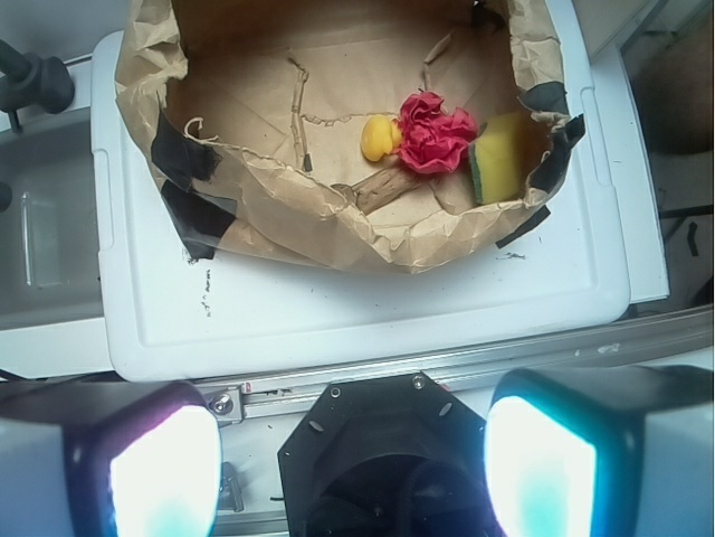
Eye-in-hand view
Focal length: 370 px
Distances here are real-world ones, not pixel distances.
**Question:** Work out how far the point at column 239, row 22 is from the point at column 158, row 79. Tell me briefly.
**Answer:** I'd say 14.9 centimeters.

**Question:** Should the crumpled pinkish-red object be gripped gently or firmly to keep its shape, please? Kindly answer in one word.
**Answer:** Gently

**Question:** please estimate depth for the yellow duck @ column 380, row 137
Tell me briefly.
**Answer:** I'd say 27.1 centimeters.

**Question:** Find the depth of the flower @ column 437, row 131. Tell me briefly.
**Answer:** I'd estimate 25.6 centimeters.

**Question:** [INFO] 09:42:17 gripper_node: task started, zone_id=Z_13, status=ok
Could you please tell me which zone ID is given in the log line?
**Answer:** The zone ID is Z_13.

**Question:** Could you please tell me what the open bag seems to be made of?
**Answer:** It seems to be made of brown paper.

**Question:** Measure the yellow duck @ column 380, row 137 to the flower @ column 437, row 131, straight line. Tell me briefly.
**Answer:** Estimated: 4.1 centimeters.

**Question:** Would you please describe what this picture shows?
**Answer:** A gripper is positioned near an open container on a white surface, with a few small objects inside, including something crumpled and pinkish-red.

